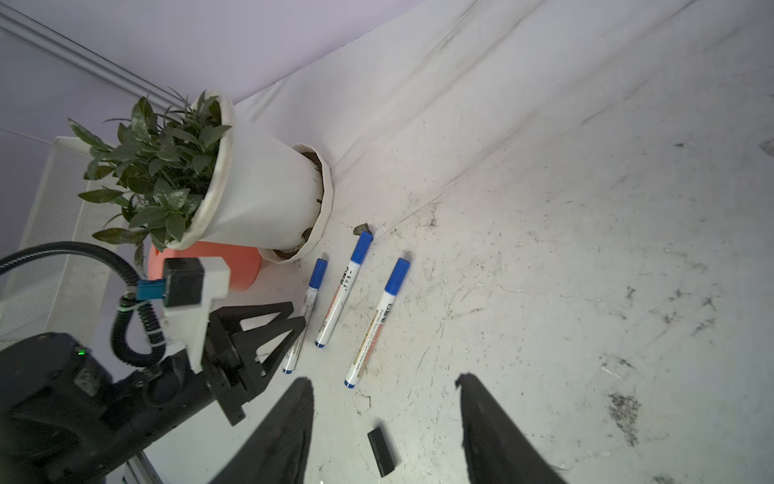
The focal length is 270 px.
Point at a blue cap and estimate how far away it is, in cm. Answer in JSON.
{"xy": [367, 237], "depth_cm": 30.4}
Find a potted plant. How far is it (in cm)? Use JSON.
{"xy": [213, 190], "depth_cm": 24.5}
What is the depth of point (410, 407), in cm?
25.0
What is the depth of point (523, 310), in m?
0.214
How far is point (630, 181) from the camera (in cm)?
19.1
